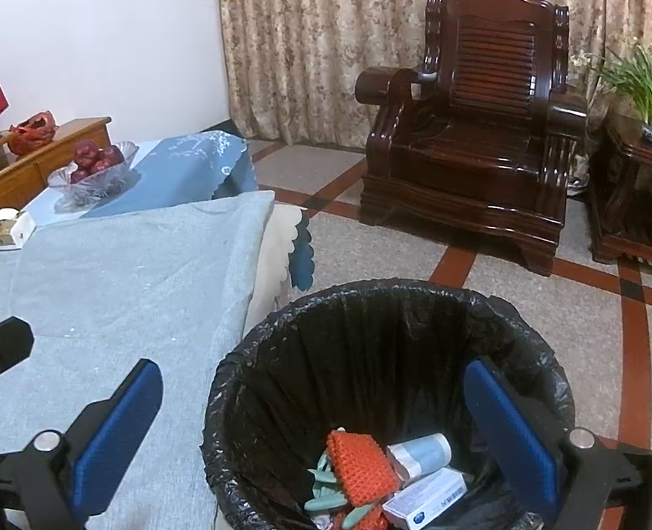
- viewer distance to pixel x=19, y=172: 1141 mm
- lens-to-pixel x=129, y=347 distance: 420 mm
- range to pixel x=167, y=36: 1938 mm
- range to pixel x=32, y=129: 1178 mm
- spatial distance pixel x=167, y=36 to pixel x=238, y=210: 2092 mm
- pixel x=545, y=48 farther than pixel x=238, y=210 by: 656 mm
